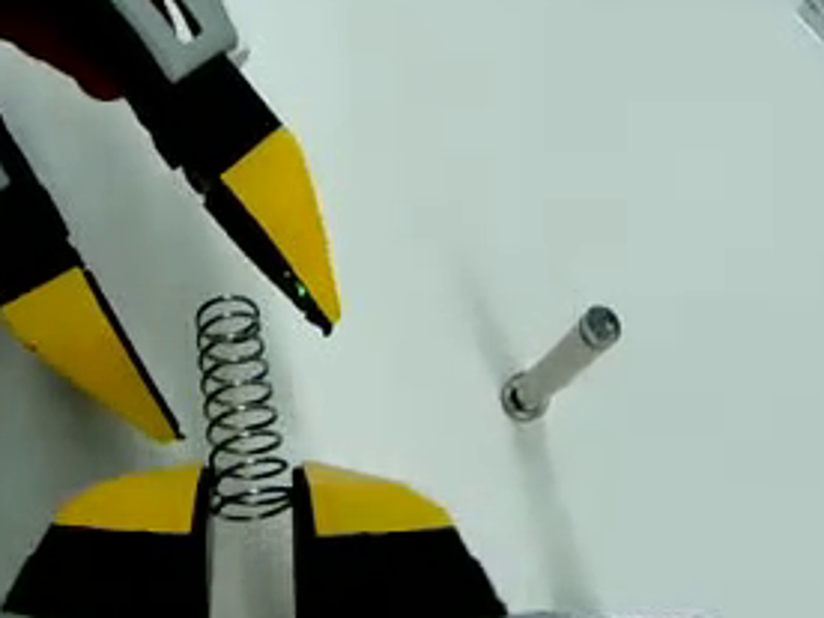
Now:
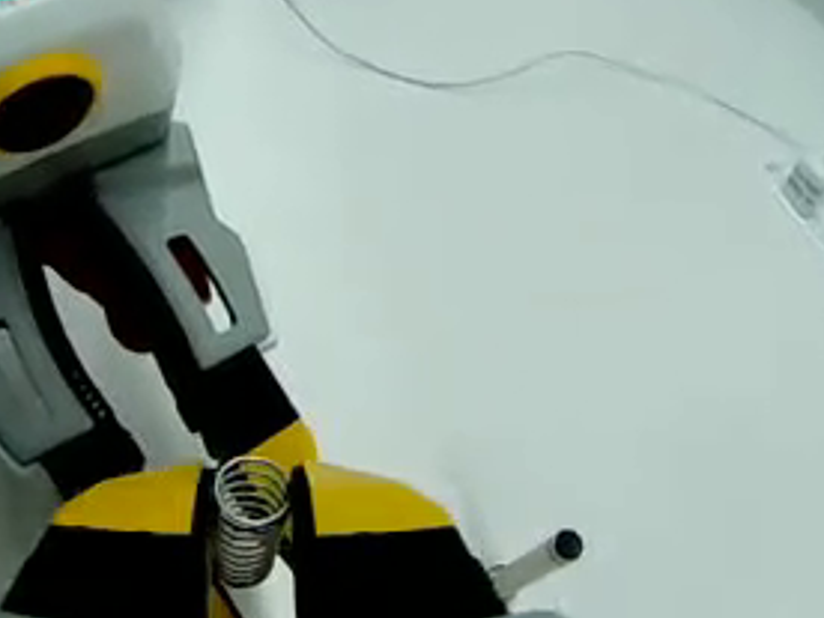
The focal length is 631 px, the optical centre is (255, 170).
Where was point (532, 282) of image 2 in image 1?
[536, 71]
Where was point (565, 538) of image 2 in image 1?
[599, 317]
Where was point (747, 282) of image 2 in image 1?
[768, 89]
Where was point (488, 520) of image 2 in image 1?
[507, 329]
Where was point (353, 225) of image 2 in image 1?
[338, 18]
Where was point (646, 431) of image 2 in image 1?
[674, 228]
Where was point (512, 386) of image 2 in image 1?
[521, 174]
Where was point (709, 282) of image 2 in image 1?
[727, 85]
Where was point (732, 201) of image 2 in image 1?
[746, 13]
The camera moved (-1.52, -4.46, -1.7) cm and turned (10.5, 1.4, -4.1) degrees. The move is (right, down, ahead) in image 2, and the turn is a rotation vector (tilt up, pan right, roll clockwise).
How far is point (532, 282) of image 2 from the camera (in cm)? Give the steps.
In image 1: (536, 71)
Lens distortion: too large to triangulate
Depth by eye: about 30.5 cm
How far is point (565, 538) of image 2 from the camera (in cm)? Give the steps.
In image 1: (599, 317)
Lens distortion: too large to triangulate
Depth by eye: about 15.1 cm
